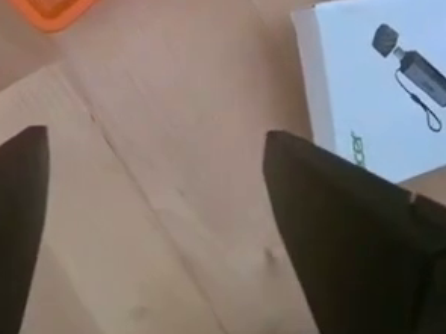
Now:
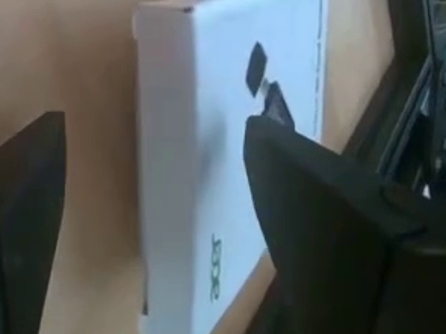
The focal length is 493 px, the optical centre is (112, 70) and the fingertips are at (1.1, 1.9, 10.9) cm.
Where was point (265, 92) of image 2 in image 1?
[400, 56]
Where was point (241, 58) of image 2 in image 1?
[365, 33]
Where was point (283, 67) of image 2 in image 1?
[423, 40]
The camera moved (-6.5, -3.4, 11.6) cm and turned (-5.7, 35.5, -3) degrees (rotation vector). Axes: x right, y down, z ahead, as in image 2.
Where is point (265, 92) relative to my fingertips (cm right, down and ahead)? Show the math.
In image 1: (400, 56)
Lens distortion: small
Corrected for the turn = (400, 56) rotated by (5.7, -35.5, 3) degrees = (69, 16)
Disparity in x = 69 − 265 = -196 px
Pixels from centre = 69 − 112 = -43 px
Depth = (focal length × move right − pixels from centre × move ahead) ÷ disparity = (493 × (-6.5) − (-43) × 11.6) ÷ (-196) = (-3204.5 − (-498.8)) ÷ (-196) = -2705.7 ÷ (-196) = 13.8 cm
Right of the camera = (x − centre x) × depth ÷ focal length = (265 − 112) × 13.8 ÷ 493 = 4.3 cm
Down from the camera = (y − centre y) × depth ÷ focal length = (92 − 70) × 13.8 ÷ 493 = 0.6 cm
Offset = (right, down, depth) − fingertips = (4.3, 0.6, 13.8) − (1.1, 1.9, 10.9) = (3.2, -1.3, 2.9) cm
Between the fingers? no
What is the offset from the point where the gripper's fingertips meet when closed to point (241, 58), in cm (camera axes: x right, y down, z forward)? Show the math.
In image 1: (365, 33)
Lens distortion: small
Corrected for the turn = (365, 33) rotated by (5.7, -35.5, 3) degrees = (43, -8)
Disparity in x = 43 − 241 = -198 px
Pixels from centre = 43 − 112 = -69 px
Depth = (focal length × move right − pixels from centre × move ahead) ÷ disparity = (493 × (-6.5) − (-69) × 11.6) ÷ (-198) = (-3204.5 − (-800.4)) ÷ (-198) = -2404.1 ÷ (-198) = 12.1 cm
Right of the camera = (x − centre x) × depth ÷ focal length = (241 − 112) × 12.1 ÷ 493 = 3.2 cm
Down from the camera = (y − centre y) × depth ÷ focal length = (58 − 70) × 12.1 ÷ 493 = -0.3 cm
Offset = (right, down, depth) − fingertips = (3.2, -0.3, 12.1) − (1.1, 1.9, 10.9) = (2.1, -2.2, 1.2) cm
Between the fingers? no
